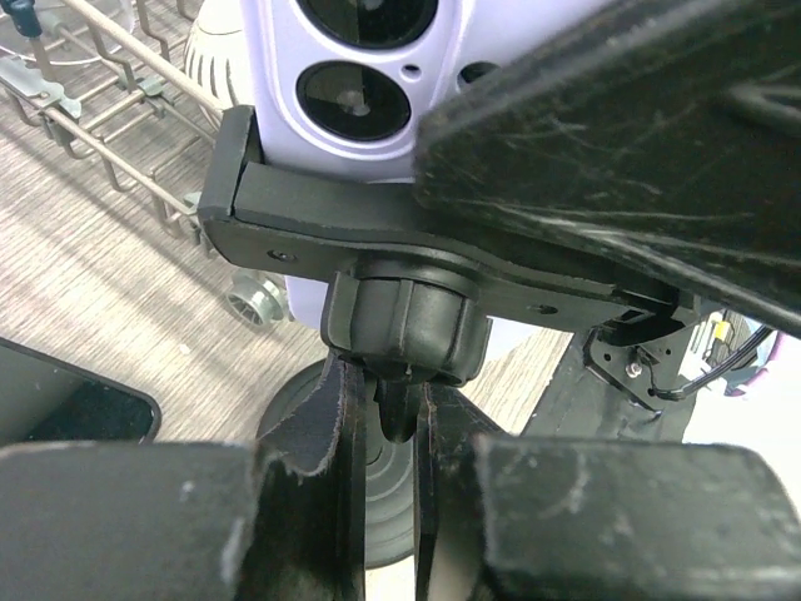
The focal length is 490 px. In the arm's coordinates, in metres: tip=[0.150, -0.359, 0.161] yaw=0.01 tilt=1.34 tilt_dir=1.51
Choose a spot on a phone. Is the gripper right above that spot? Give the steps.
Phone: at (54, 400)
Spot straight below the gripper: (390, 363)
Error right in the picture: about -0.128 m
Error up in the picture: about 0.011 m (measured in the arm's xy plane; from this camera angle, the point appears below the landing spot)
Picture right, in the arm's axes = (cos(yaw), sin(yaw)) = (cos(0.01), sin(0.01)) = (1.000, 0.010)
Picture up, in the arm's axes = (-sin(yaw), cos(yaw)) = (-0.010, 1.000)
Move = error right * picture right + error up * picture up = -0.128 * (1.000, 0.010) + 0.011 * (-0.010, 1.000) = (-0.128, 0.010) m
Goal = tip + move = (0.150, -0.359) + (-0.128, 0.010) = (0.022, -0.349) m
Length of the move = sqrt((-0.128)^2 + 0.010^2) = 0.128 m
Lined up (within 0.02 m)? 0.128 >= 0.02, so no
